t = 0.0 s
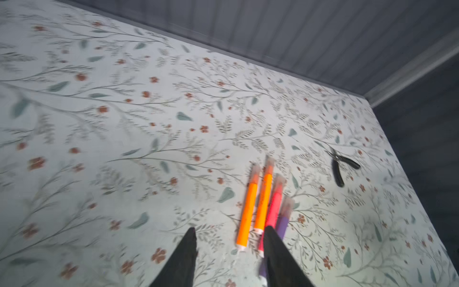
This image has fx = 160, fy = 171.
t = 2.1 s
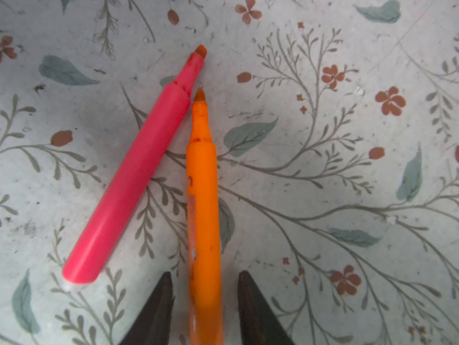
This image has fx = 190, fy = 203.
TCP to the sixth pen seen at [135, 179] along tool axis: 17mm
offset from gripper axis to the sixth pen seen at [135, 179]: left 31mm; up 45mm
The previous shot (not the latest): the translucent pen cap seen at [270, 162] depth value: 322mm
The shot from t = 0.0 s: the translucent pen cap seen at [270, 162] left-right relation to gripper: right
